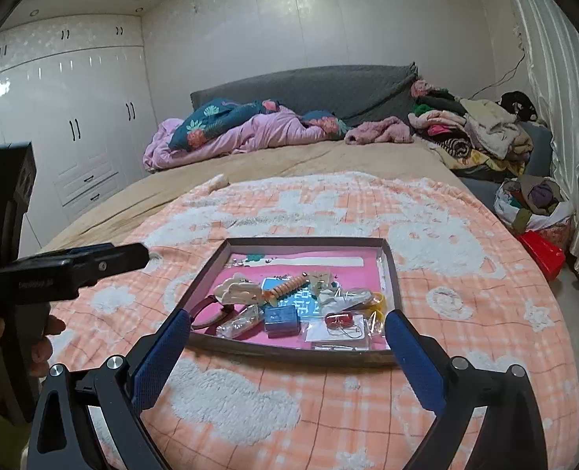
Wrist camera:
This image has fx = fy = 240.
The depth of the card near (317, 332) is 27 cm.
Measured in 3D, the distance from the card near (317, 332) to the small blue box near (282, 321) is 5 cm.
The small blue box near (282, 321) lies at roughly 29 cm from the camera.
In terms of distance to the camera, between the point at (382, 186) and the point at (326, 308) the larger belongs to the point at (382, 186).
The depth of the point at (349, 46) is 164 cm.
